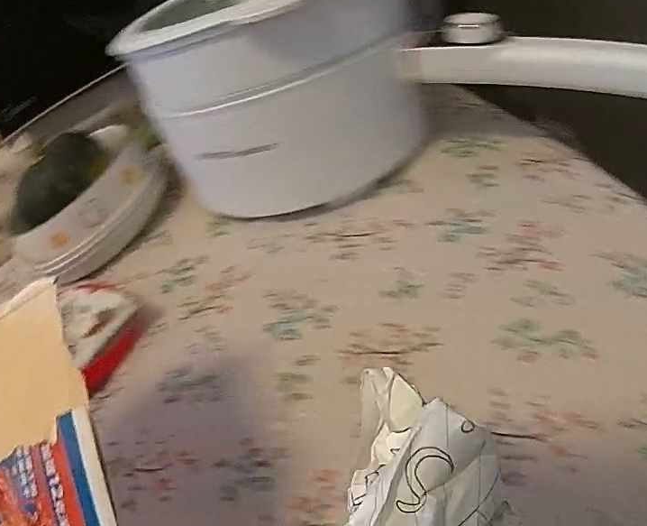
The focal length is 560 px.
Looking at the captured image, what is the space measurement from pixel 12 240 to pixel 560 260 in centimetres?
44.8

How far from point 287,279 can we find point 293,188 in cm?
7.2

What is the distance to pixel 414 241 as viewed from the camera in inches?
14.93

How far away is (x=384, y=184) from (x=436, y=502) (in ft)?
1.19

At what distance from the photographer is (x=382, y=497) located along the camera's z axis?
4.08 inches

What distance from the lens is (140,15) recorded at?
0.53 meters

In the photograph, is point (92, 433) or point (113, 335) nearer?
point (92, 433)

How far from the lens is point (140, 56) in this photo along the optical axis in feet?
1.20

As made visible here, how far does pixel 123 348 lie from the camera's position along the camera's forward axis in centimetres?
38.6

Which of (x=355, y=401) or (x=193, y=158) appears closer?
(x=355, y=401)

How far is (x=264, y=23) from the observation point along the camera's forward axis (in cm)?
32.6

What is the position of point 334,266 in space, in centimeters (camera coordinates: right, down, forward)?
(0.8, 0.2, 38.3)

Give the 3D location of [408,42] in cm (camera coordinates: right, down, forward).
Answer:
(5.5, -16.7, 39.0)

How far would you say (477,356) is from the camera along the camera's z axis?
0.953 ft

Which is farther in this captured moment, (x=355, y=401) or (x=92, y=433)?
(x=355, y=401)

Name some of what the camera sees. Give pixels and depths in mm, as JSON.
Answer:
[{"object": "floral cloth", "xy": [513, 278], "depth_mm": 327}]

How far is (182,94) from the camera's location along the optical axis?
14.67 inches

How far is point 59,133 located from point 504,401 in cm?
57.8
